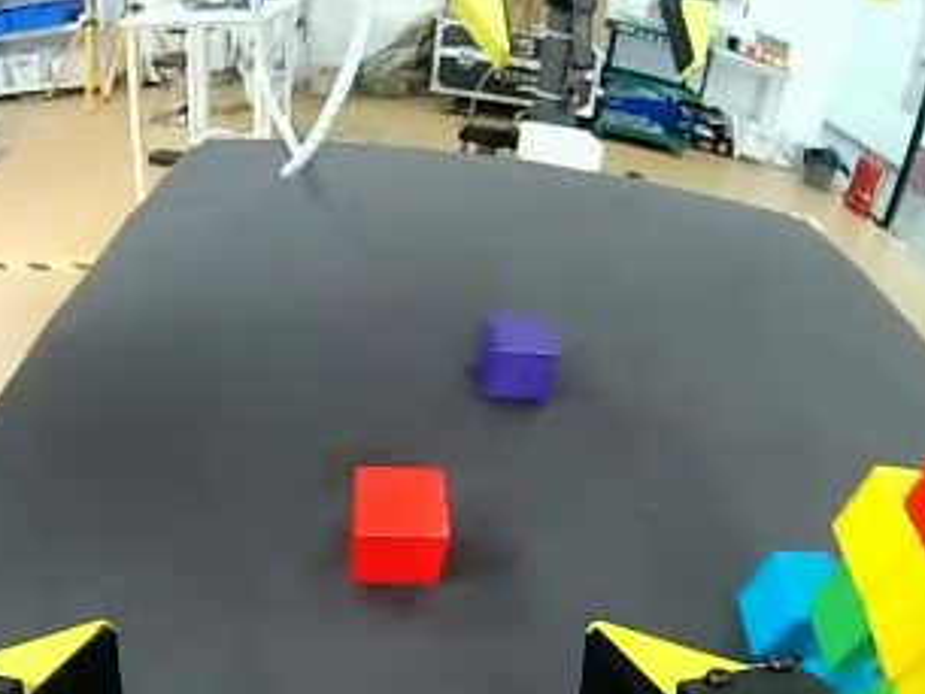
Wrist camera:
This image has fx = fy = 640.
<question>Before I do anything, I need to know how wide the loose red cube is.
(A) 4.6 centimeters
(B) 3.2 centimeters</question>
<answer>B</answer>
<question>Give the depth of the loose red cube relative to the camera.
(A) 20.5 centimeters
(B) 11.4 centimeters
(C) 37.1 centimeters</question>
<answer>A</answer>
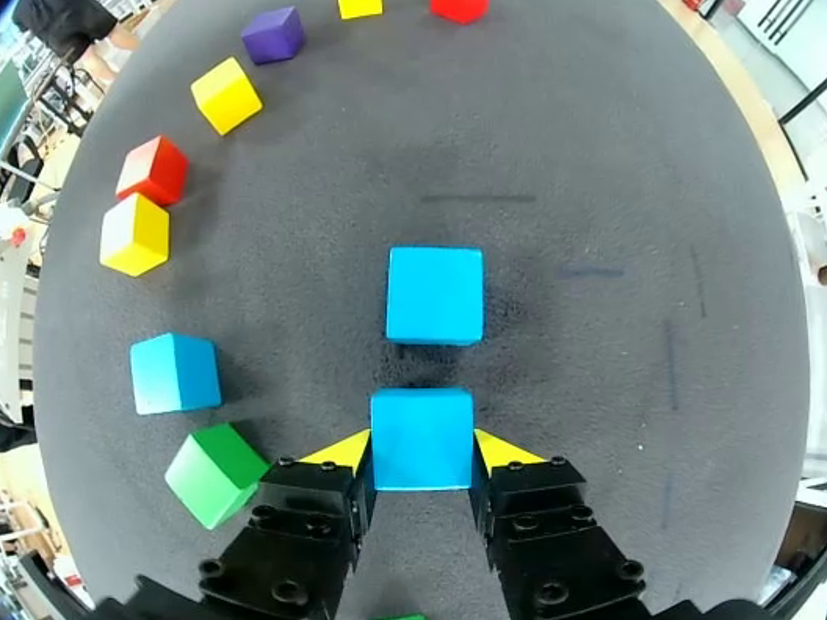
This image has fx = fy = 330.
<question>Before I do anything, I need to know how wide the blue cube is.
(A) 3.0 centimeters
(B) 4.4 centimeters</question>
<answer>A</answer>
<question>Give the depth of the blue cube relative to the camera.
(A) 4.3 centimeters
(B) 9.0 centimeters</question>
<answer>B</answer>
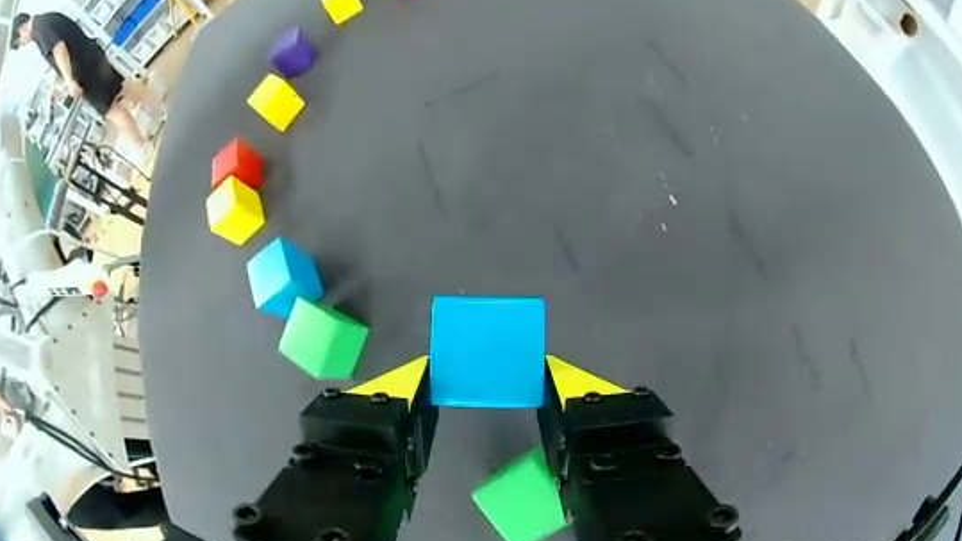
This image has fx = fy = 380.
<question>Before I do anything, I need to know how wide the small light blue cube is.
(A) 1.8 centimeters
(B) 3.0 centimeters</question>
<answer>B</answer>
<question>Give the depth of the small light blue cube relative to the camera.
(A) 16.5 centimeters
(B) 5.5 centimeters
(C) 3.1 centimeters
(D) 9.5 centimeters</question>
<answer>D</answer>
